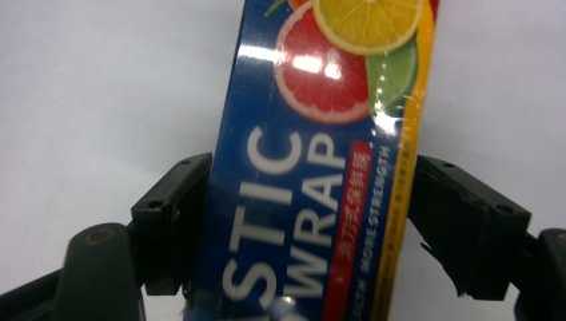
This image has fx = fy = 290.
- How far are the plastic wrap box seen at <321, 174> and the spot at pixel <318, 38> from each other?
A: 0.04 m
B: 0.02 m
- A
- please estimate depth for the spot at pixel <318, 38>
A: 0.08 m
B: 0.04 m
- A
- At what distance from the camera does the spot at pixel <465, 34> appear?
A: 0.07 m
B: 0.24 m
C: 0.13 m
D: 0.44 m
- C
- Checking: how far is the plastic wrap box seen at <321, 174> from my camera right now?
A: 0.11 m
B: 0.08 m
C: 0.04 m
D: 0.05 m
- B
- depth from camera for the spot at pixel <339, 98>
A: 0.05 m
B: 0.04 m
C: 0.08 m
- C
